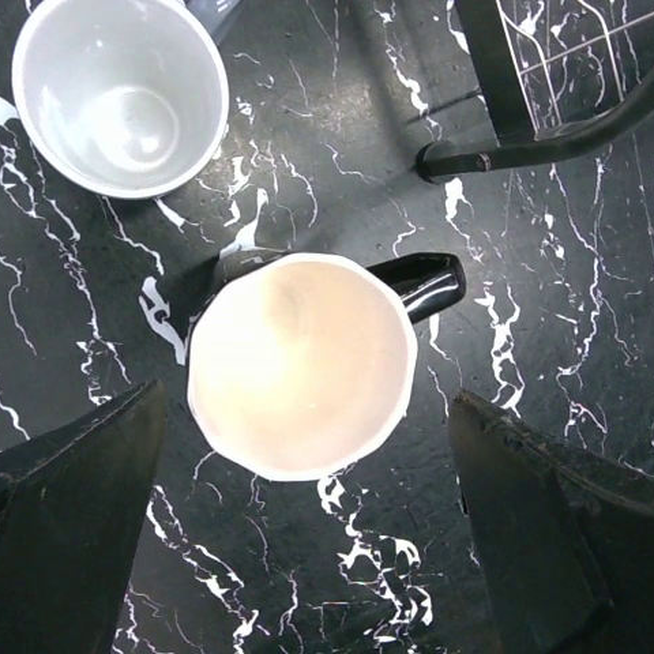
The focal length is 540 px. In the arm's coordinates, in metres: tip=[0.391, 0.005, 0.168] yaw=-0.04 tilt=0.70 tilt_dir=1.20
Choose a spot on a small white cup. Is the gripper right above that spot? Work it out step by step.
Small white cup: pixel (119, 81)
Going straight down, the gripper lands at: (234, 308)
Error right in the image ~ -0.051 m
Error up in the image ~ 0.109 m
Image right, in the arm's axes = (cos(yaw), sin(yaw)) = (cos(-0.04), sin(-0.04)) = (0.999, -0.040)
Image up, in the arm's axes = (-sin(yaw), cos(yaw)) = (0.040, 0.999)
Move = error right * image right + error up * image up = -0.051 * (0.999, -0.040) + 0.109 * (0.040, 0.999) = (-0.047, 0.111) m
Target = tip + move = (0.391, 0.005) + (-0.047, 0.111) = (0.344, 0.116) m
Distance to move = sqrt((-0.047)**2 + 0.111**2) = 0.121 m
Lined up (within 0.02 m)? 0.121 >= 0.02, so no
